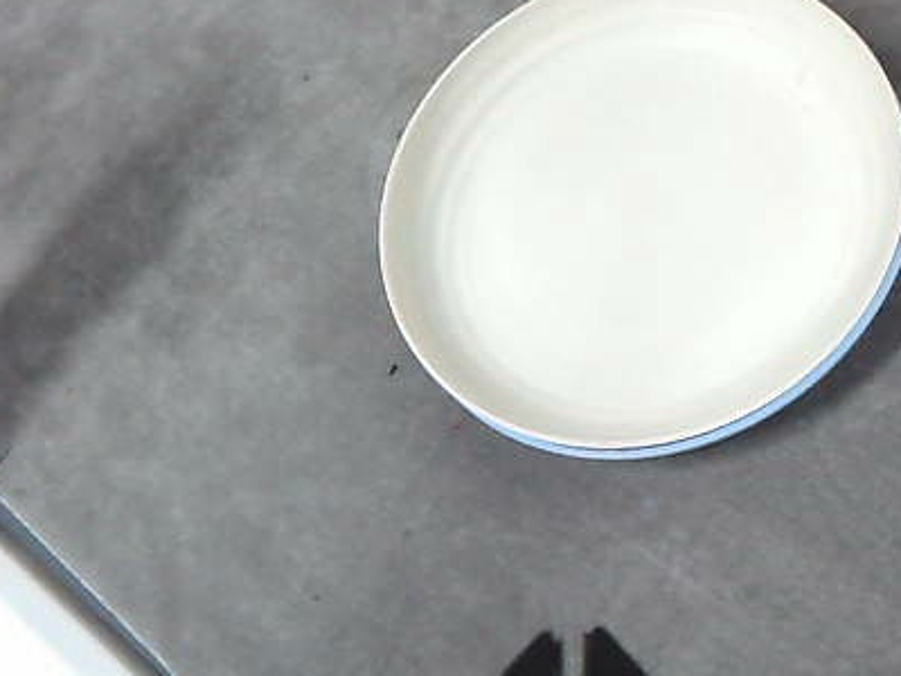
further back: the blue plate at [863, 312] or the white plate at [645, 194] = white plate
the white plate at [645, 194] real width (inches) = 8
